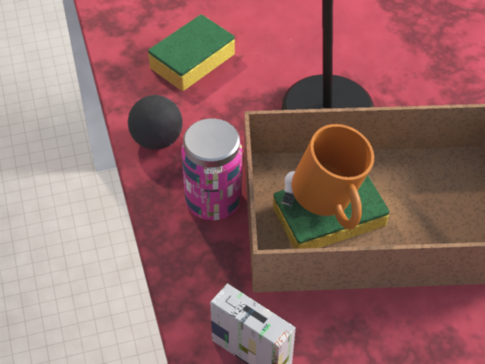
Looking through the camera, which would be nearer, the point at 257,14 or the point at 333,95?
the point at 333,95

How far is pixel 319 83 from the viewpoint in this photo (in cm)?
117.0

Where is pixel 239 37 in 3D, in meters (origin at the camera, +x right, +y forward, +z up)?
(-0.005, 1.250, 0.198)

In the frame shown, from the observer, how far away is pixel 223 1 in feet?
4.254

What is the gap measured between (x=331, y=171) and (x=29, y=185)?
0.983 m

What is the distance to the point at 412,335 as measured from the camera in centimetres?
96.5

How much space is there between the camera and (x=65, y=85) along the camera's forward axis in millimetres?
2030

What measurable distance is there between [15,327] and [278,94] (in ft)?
2.477

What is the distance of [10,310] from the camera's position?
167.2 centimetres

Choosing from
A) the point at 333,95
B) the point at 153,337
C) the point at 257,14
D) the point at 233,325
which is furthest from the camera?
the point at 153,337

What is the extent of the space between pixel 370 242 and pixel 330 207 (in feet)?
0.271

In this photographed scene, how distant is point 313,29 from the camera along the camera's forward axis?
4.133 ft

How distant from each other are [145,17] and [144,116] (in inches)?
9.95

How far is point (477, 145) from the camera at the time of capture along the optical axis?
1.122 meters

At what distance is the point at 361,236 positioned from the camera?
104.0 centimetres

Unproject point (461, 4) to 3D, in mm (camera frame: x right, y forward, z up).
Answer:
(310, 1293, 251)

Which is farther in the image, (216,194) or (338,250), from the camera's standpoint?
(216,194)
